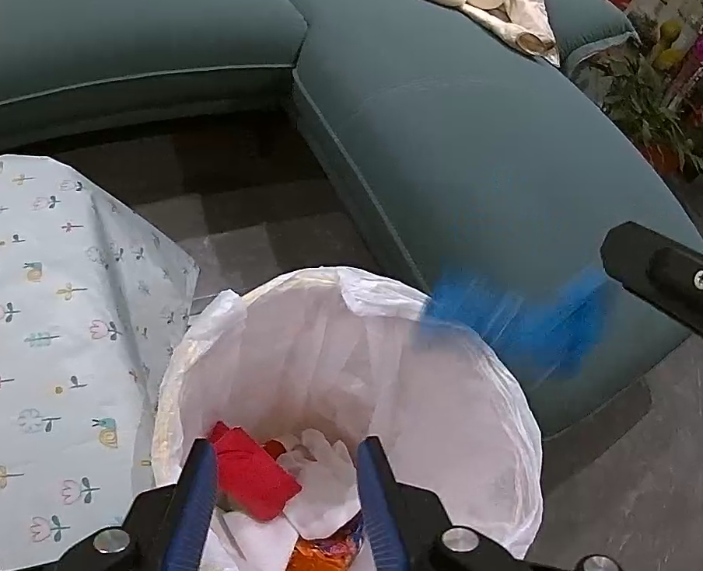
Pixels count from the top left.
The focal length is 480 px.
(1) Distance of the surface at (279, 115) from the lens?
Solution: Relative to the camera, the surface at (279, 115) sits at a depth of 1.214 m.
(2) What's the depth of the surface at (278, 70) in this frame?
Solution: The surface at (278, 70) appears at a camera distance of 0.811 m.
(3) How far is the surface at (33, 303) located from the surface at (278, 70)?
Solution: The real-world distance between the surface at (33, 303) and the surface at (278, 70) is approximately 0.679 m.
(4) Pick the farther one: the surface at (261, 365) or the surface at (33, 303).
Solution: Depth comparison of the surface at (261, 365) and the surface at (33, 303): the farther is the surface at (261, 365).
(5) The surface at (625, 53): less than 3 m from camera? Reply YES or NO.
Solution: YES.
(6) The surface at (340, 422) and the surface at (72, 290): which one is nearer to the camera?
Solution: Between the surface at (72, 290) and the surface at (340, 422), the nearer to the camera turns out to be the surface at (72, 290).
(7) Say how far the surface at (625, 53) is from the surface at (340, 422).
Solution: The distance from the surface at (625, 53) to the surface at (340, 422) is 1.670 m.
